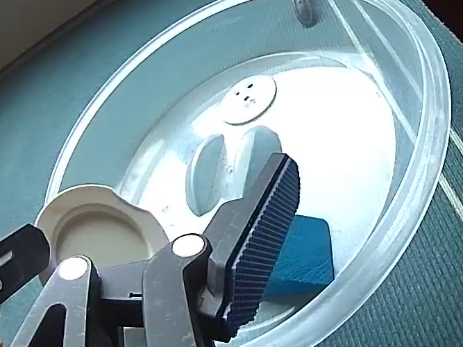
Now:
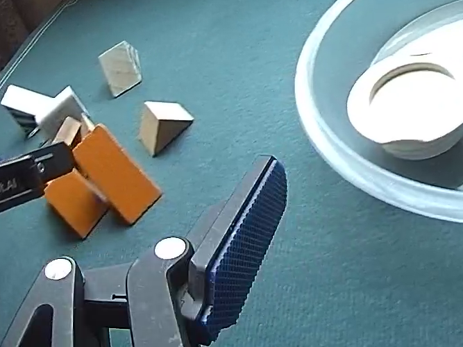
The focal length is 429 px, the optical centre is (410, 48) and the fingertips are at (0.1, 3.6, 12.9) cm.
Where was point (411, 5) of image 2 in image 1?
[161, 99]
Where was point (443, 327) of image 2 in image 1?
out of view
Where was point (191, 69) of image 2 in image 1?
[8, 211]
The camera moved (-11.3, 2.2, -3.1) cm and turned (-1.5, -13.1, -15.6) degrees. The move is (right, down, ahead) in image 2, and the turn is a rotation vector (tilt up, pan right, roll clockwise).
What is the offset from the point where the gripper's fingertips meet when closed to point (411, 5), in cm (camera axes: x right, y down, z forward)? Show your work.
Match in image 1: (161, 99)
Lens distortion: too large to triangulate
Depth by eye ≈ 30.7 cm
Right of the camera = (x − centre x) × depth ÷ focal length = (411 − 410) × 30.7 ÷ 429 = 0.1 cm
Down from the camera = (y − centre y) × depth ÷ focal length = (5 − 48) × 30.7 ÷ 429 = -3.1 cm
Offset = (right, down, depth) − fingertips = (0.1, -3.1, 30.7) − (0.1, 3.6, 12.9) = (0.0, -6.7, 17.8) cm
Would closing now pinch that exact spot? no
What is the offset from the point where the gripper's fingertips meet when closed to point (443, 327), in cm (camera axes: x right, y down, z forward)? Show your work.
Match in image 1: out of view, so can't triangulate
Depth by eye ≈ 14.0 cm
Right of the camera ≈ 1.3 cm
Down from the camera ≈ 10.8 cm
Offset = (right, down, depth) − fingertips = (1.3, 10.8, 14.0) − (0.1, 3.6, 12.9) = (1.2, 7.2, 1.1) cm
Would closing now pinch that exact spot? no
